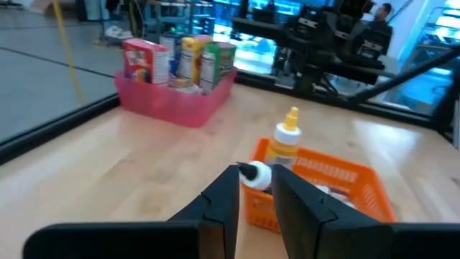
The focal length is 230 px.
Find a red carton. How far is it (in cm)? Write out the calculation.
Pixel: (146, 55)
Opposite edges: (124, 61), (168, 61)
Size in the image = 168 − 124 = 44 px
Real size ≈ 8.3 cm
Depth = focal length × real size ÷ size in the image = 230 × 8.3 ÷ 44 = 43.4 cm
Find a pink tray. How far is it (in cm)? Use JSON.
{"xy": [151, 100], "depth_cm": 41.7}
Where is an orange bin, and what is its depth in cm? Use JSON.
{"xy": [323, 169], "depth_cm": 31.1}
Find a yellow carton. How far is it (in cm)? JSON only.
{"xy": [194, 43], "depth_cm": 51.7}
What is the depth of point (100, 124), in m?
0.391
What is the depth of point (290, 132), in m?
0.256
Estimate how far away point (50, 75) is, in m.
2.665
